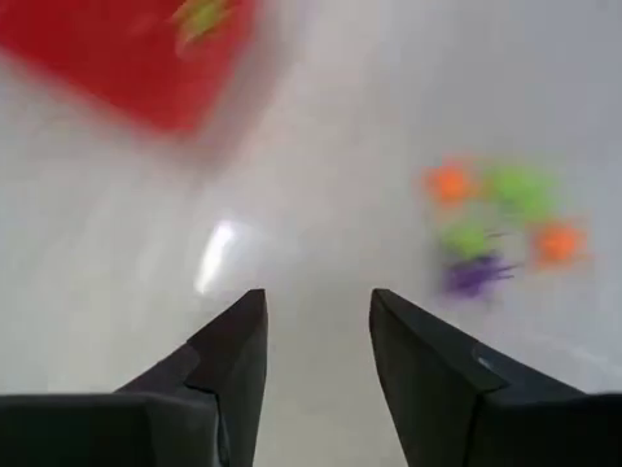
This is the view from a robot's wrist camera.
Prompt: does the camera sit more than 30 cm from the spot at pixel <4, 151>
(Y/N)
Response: N.

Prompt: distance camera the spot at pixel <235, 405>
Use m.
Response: 0.068 m.

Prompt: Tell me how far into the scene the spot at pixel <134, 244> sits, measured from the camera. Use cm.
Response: 20.7 cm.

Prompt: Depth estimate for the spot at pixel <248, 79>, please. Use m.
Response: 0.230 m.

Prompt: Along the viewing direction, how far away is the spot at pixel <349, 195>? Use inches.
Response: 8.7 in.

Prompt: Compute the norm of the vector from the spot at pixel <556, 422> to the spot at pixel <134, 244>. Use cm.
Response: 20.0 cm.

